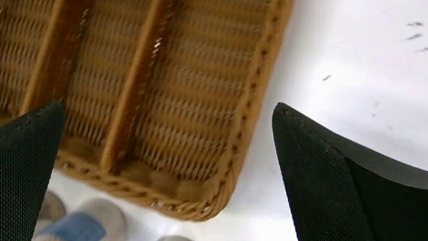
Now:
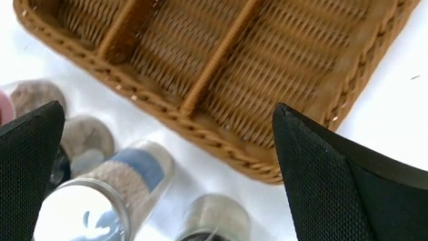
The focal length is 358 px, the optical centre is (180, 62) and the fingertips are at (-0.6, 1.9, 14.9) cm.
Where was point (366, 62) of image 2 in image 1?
[257, 82]
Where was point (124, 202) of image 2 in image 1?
out of view
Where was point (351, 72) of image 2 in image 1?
[246, 95]
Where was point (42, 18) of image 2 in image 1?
out of view
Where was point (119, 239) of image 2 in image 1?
out of view
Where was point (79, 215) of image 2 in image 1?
out of view
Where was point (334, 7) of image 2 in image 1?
[233, 30]
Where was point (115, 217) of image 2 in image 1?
out of view
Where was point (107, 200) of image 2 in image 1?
out of view
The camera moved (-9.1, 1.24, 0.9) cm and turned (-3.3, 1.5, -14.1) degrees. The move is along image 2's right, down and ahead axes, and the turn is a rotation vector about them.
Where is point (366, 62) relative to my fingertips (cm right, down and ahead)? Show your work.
Match in image 1: (257, 82)
Lens distortion: small
Corrected for the turn = (257, 82) rotated by (3.3, -1.5, 14.1) degrees = (243, 78)
Disparity in x = 243 - 366 = -123 px
Pixels from centre = 243 - 180 = 63 px
Depth = (focal length * move right - pixels from centre * move ahead) / disparity = (358 * (-9.1) - 63 * 0.9) / (-123) = (-3257.8 - 56.7) / (-123) = -3314.5 / (-123) = 26.9 cm
Right of the camera ~ 14.1 cm
Down from the camera ~ 0.0 cm
Offset = (right, down, depth) - fingertips = (14.1, 0.0, 26.9) - (-0.6, 1.9, 14.9) = (14.7, -1.9, 12.0) cm
If I closed now, would that point be between the fingertips? no
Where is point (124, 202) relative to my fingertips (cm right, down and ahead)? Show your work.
Match in image 1: out of view, so can't triangulate
Estimated depth ~ 22.0 cm
Right of the camera = (x - centre x) * depth / focal length = (124 - 180) * 22.0 / 358 = -3.4 cm
Down from the camera = (y - centre y) * depth / focal length = (202 - 62) * 22.0 / 358 = 8.6 cm
Offset = (right, down, depth) - fingertips = (-3.4, 8.6, 22.0) - (-0.6, 1.9, 14.9) = (-2.8, 6.7, 7.1) cm
If I closed now, would that point be between the fingertips? no
